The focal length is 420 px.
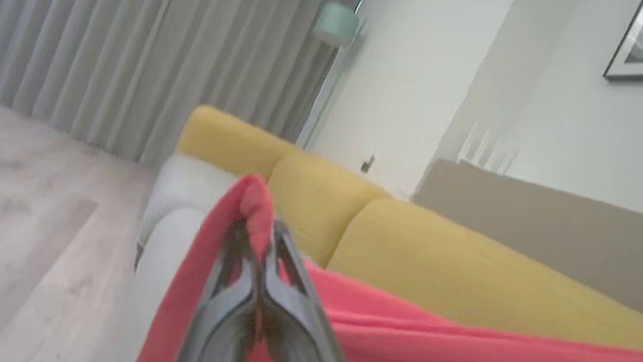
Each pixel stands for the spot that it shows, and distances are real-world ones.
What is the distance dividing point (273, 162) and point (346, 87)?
0.878 metres

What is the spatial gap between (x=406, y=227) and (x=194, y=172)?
3.564 ft

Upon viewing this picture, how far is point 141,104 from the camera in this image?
3177 mm

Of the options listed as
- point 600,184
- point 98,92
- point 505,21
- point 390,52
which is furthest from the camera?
point 98,92

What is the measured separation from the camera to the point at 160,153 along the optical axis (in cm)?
328.6

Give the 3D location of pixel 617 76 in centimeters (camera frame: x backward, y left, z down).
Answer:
(-157.6, -99.0, -35.2)

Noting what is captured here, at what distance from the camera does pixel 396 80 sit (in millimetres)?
2451

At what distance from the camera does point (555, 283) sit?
87.8 cm

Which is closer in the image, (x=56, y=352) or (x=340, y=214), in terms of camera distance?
(x=56, y=352)

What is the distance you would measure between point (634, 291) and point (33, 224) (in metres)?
1.783

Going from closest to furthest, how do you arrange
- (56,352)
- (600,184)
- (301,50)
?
(56,352), (600,184), (301,50)

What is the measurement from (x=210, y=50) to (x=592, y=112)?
101.85 inches

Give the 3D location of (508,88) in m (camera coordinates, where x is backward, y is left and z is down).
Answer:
(-1.883, -0.761, -0.379)

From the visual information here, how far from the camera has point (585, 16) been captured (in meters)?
1.845

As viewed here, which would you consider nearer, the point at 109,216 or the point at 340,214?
the point at 340,214

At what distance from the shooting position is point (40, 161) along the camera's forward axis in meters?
2.116

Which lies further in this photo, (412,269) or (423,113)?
(423,113)

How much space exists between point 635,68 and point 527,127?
0.404m

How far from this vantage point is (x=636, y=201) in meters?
1.344

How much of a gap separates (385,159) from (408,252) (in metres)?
1.031

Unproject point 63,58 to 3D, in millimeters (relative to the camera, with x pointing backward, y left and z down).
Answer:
(-2937, 1926, -932)

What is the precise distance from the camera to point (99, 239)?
1.576 metres

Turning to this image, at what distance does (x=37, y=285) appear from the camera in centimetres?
109.1
